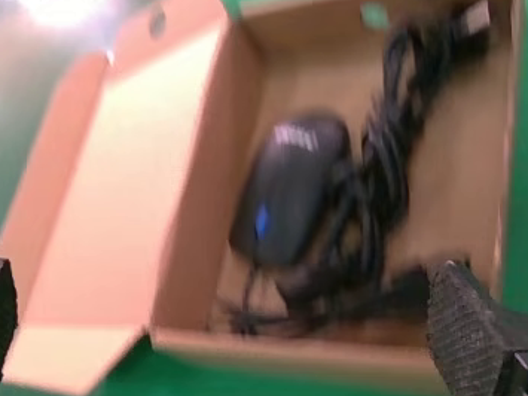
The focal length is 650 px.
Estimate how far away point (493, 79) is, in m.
0.376
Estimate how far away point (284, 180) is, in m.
0.410
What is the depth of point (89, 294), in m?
0.477
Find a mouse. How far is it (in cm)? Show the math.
Position in the image: (290, 180)
Edge pixels: (248, 258), (332, 113)
Size in pixels = sqrt((332 - 248)**2 + (258 - 113)**2) = 168 px
Actual size ~ 10.7 cm
Depth = focal length * actual size / size in pixels = 650 * 10.7 / 168 = 41.4 cm
